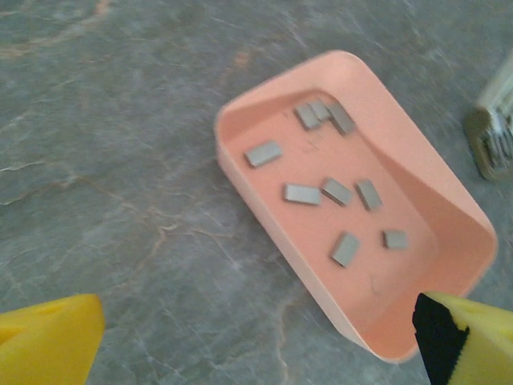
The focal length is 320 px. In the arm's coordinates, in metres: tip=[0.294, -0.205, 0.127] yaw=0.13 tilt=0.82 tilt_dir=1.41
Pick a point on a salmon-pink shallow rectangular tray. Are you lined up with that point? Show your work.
Salmon-pink shallow rectangular tray: at (367, 297)
Where the gripper would land, going straight down: (206, 304)
Offset right in the picture: about 0.113 m
Offset up in the picture: about 0.003 m
Picture right, in the arm's axes = (cos(yaw), sin(yaw)) = (cos(0.13), sin(0.13)) = (0.992, 0.130)
Picture up, in the arm's axes = (-sin(yaw), cos(yaw)) = (-0.130, 0.992)
Move = offset right * picture right + offset up * picture up = 0.113 * (0.992, 0.130) + 0.003 * (-0.130, 0.992) = (0.112, 0.018) m
New position = tip + move = (0.294, -0.205) + (0.112, 0.018) = (0.406, -0.187) m
Distance to move = sqrt(0.112^2 + 0.018^2) = 0.113 m
Lined up (within 0.02 m)? 0.113 >= 0.02, so no
